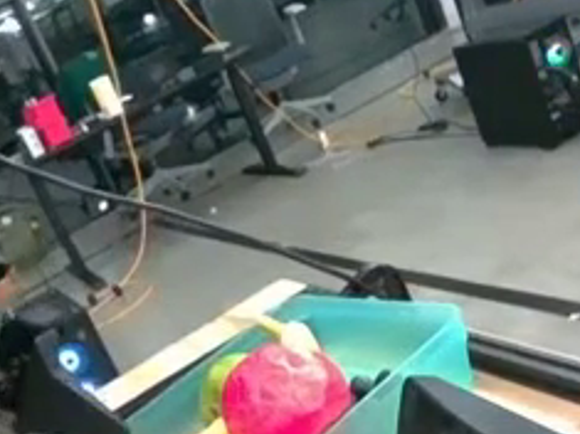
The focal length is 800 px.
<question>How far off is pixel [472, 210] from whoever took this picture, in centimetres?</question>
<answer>Maybe 329.0 cm.</answer>
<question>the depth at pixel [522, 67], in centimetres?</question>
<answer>356.4 cm.</answer>
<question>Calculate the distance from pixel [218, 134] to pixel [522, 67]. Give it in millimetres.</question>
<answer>I get 2009 mm.</answer>
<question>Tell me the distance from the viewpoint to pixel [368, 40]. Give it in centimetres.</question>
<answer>Estimated at 537.3 cm.</answer>
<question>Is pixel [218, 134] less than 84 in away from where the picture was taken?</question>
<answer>No</answer>
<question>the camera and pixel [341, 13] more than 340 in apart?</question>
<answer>No</answer>
